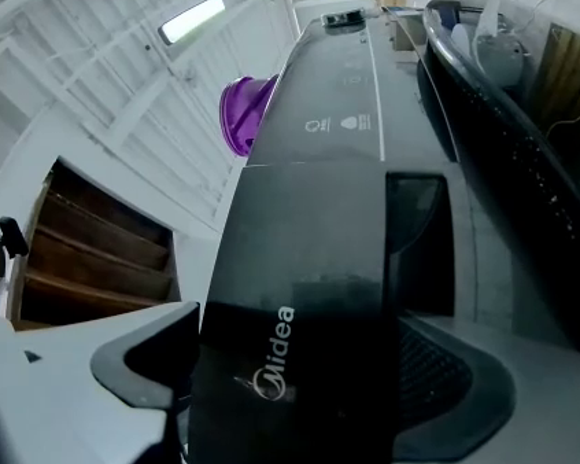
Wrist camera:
pixel (214, 92) depth from viewpoint - 8 feet.
which nearer pixel (235, 275) vs pixel (183, 254) - Pixel (235, 275).
real distance pixel (128, 45) to the detergent drawer at pixel (305, 326) - 8 feet.
